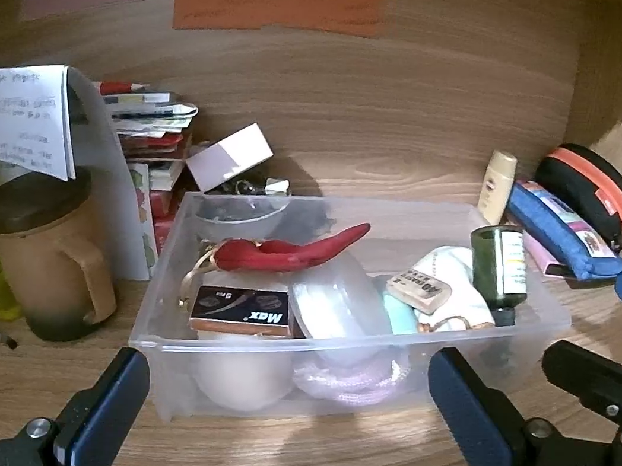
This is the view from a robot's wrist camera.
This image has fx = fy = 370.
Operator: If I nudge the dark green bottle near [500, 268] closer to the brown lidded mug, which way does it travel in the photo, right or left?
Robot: Left.
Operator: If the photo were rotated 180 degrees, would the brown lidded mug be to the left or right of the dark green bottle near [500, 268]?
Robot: Right.
